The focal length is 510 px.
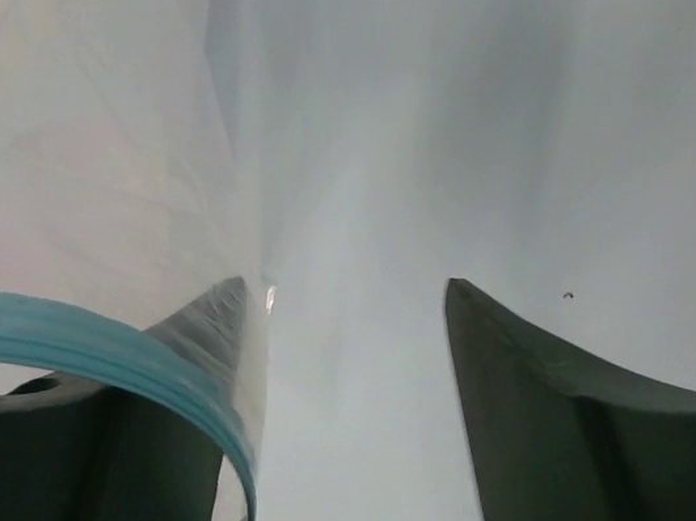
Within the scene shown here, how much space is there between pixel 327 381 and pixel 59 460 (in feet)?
0.838

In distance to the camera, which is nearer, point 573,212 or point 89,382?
point 89,382

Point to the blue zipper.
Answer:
[117,351]

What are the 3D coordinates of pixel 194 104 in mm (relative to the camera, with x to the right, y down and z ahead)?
(-88, -90, 293)

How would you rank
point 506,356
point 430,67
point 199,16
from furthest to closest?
point 199,16, point 430,67, point 506,356

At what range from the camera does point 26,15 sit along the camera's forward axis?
0.301 metres

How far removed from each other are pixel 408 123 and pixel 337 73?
0.046 meters

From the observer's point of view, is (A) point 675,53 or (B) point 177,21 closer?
(A) point 675,53

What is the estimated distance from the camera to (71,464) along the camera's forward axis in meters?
0.065

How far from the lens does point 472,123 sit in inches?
9.38

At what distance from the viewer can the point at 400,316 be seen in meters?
0.279

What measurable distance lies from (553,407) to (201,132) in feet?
0.857

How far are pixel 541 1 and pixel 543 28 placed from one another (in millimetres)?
11

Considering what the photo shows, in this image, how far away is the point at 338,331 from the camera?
299 mm

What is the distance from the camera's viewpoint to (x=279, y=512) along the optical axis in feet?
1.173

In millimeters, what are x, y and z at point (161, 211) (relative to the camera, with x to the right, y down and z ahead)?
(-111, -29, 303)

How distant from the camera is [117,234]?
301 millimetres

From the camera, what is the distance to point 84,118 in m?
0.299
